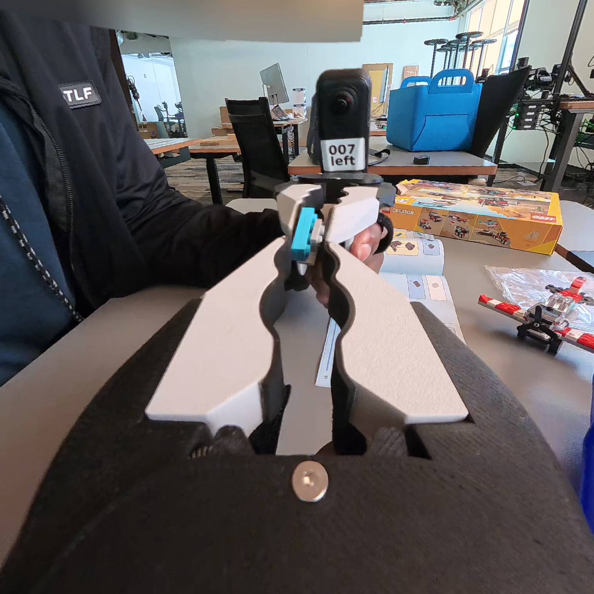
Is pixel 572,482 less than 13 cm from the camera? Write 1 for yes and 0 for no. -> 0
